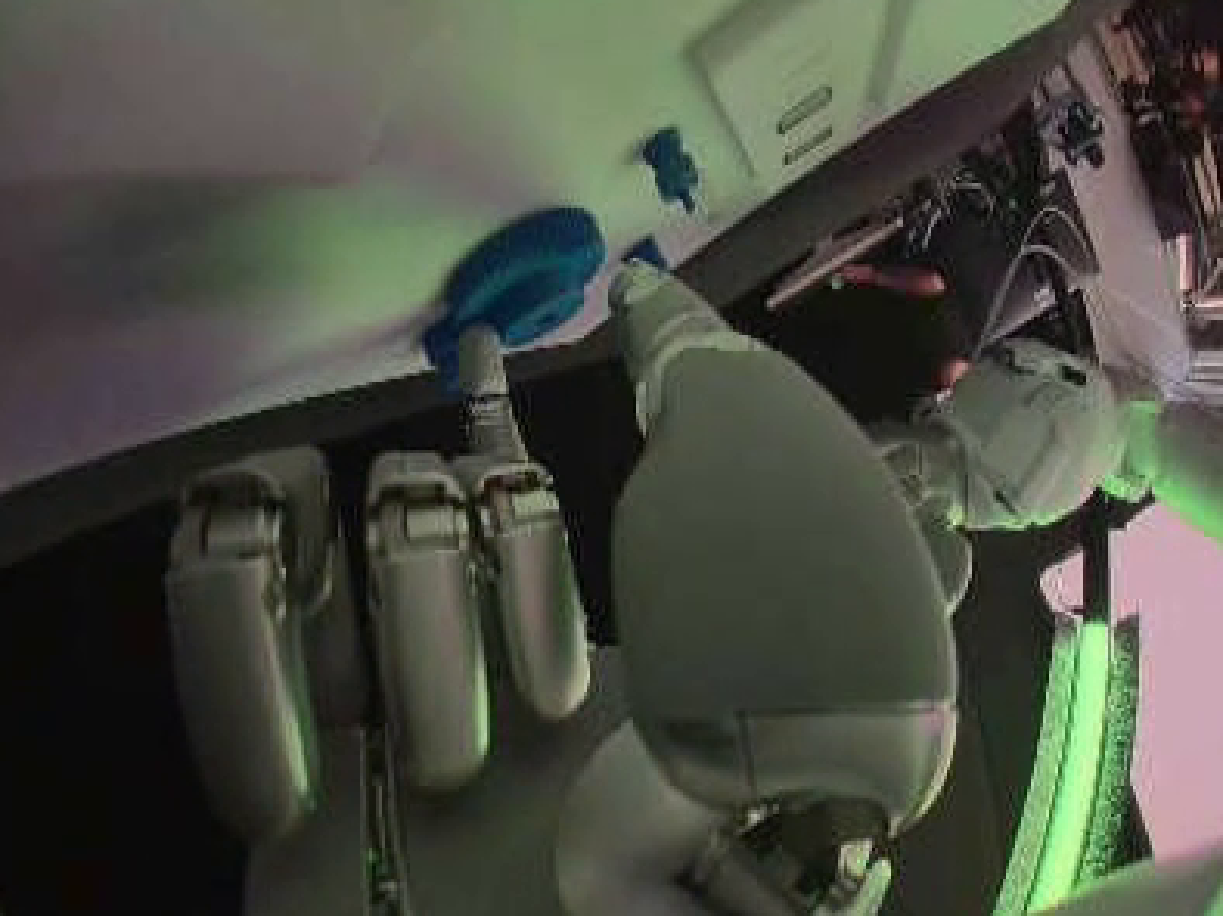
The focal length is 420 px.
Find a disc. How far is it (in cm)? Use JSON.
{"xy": [519, 274], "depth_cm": 13.1}
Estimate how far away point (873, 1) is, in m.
0.079
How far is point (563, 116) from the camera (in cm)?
9.1
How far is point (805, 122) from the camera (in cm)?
13.2
